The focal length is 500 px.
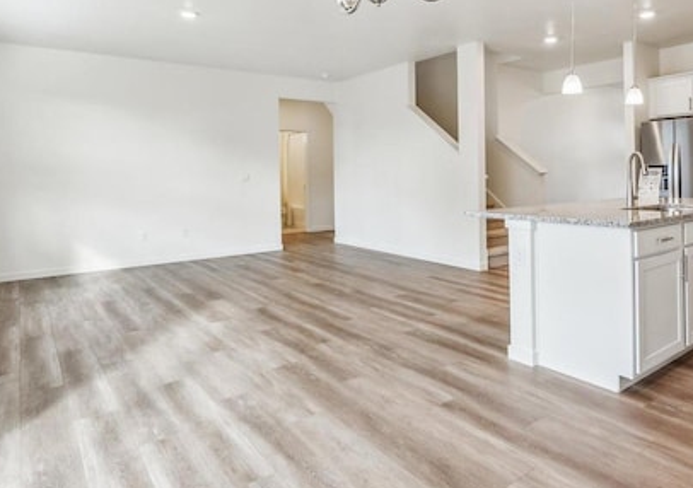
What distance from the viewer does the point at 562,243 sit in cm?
270

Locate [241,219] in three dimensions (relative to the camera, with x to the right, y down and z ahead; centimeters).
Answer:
(-151, -41, 779)

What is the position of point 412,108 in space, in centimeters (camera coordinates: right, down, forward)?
(93, -190, 673)

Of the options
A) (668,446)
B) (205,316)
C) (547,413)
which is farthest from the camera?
(205,316)

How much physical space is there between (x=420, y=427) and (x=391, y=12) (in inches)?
150

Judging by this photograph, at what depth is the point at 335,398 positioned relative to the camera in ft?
8.87

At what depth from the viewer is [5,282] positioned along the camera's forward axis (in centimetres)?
639

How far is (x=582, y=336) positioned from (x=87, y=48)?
638cm

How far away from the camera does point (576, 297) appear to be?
8.76ft

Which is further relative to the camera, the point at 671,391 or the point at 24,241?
the point at 24,241

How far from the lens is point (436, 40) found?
548cm

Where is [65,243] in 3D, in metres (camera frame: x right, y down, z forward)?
(-3.34, -0.06, 6.71)

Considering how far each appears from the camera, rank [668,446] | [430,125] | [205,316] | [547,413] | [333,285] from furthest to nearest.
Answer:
[430,125]
[333,285]
[205,316]
[547,413]
[668,446]

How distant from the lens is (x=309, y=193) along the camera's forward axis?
1037cm

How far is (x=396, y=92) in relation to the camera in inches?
274

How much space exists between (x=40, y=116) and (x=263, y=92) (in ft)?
9.10

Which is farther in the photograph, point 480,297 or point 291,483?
point 480,297

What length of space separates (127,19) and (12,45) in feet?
6.54

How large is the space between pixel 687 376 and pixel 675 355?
0.40 feet

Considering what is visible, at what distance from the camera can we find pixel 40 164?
6.49 metres

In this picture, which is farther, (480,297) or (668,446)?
(480,297)

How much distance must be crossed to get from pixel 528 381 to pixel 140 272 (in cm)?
529

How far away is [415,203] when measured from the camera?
6.80 meters
